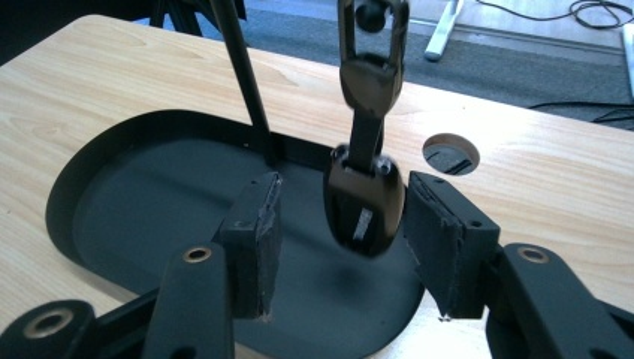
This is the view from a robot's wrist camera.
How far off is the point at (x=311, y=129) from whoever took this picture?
Depth: 32.1 centimetres.
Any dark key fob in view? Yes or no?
Yes
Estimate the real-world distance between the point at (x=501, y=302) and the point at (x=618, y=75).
approx 170.1 centimetres
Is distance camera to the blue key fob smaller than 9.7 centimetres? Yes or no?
This image doesn't seem to have a blue key fob in it.
